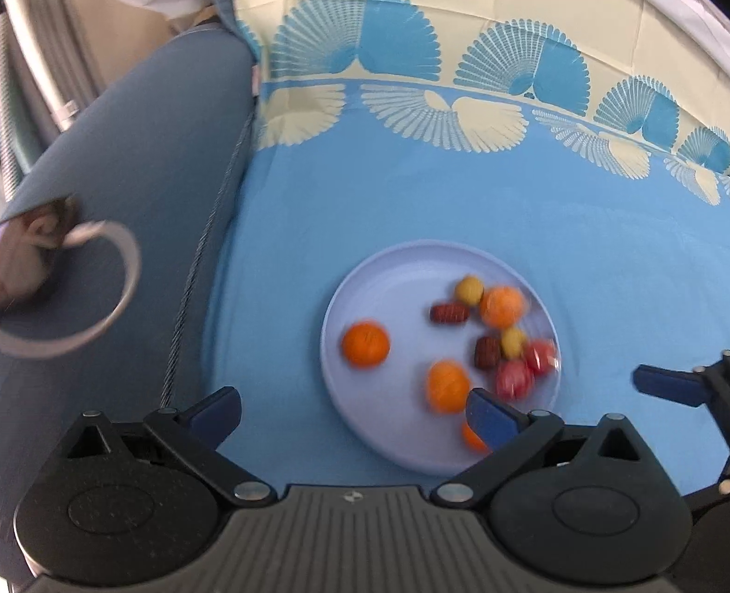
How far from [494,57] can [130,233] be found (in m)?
0.571

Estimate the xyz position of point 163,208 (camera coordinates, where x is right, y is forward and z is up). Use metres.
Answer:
(-0.157, 0.232, 0.070)

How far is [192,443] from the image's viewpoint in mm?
73

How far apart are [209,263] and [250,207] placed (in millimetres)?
94

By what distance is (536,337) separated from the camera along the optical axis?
0.900 ft

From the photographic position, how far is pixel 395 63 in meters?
0.455

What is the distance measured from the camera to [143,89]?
26.0 centimetres

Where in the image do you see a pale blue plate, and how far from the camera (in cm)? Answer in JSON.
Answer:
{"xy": [403, 285], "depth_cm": 30.7}

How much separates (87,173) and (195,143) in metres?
0.122

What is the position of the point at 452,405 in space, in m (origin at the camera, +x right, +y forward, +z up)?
(0.064, 0.236, -0.078)

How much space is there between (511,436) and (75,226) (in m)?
0.234

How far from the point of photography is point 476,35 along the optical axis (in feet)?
1.365

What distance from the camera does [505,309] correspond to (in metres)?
0.272

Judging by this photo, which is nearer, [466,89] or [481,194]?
[481,194]

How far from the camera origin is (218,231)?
12.75 inches

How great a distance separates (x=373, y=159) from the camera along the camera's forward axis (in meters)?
0.422

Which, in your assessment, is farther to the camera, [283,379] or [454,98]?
[454,98]

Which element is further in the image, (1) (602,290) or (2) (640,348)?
(1) (602,290)
